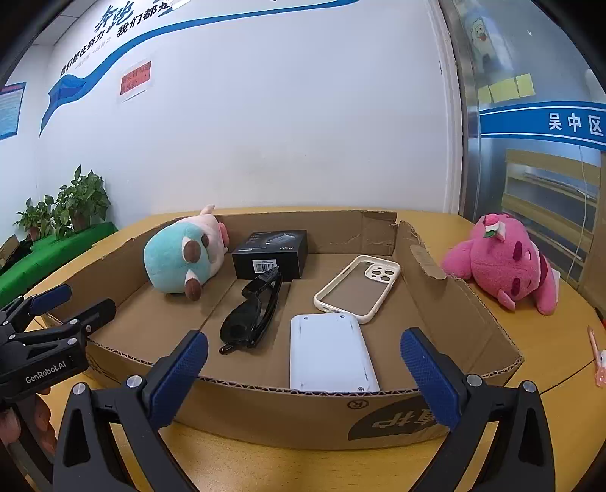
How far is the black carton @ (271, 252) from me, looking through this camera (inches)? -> 13.2
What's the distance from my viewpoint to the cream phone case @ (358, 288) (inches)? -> 12.3
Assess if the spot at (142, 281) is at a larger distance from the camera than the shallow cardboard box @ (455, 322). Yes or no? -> Yes
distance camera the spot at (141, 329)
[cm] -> 24.3
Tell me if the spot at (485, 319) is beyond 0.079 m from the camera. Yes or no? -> Yes
